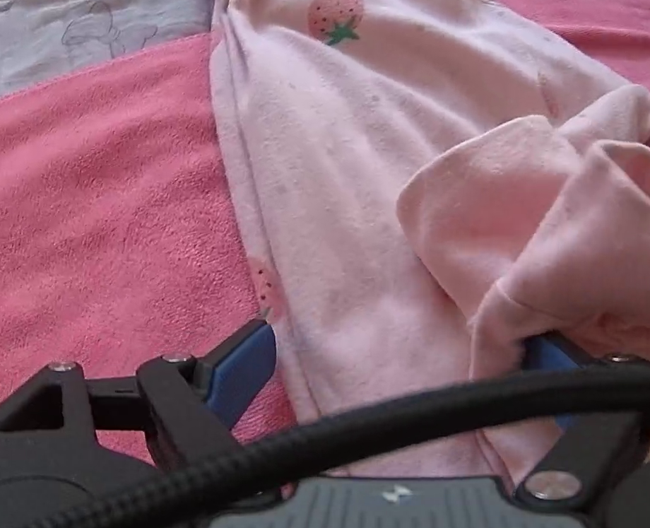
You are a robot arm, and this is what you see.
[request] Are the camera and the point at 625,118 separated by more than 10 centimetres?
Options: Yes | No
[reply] Yes
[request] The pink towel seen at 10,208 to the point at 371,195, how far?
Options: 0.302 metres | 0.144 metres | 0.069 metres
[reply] 0.144 metres
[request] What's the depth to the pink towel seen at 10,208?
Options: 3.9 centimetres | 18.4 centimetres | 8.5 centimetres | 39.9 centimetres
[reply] 18.4 centimetres
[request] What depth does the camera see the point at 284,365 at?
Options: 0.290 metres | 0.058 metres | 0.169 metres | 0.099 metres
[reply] 0.169 metres
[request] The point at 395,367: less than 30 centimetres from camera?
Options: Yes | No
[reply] Yes
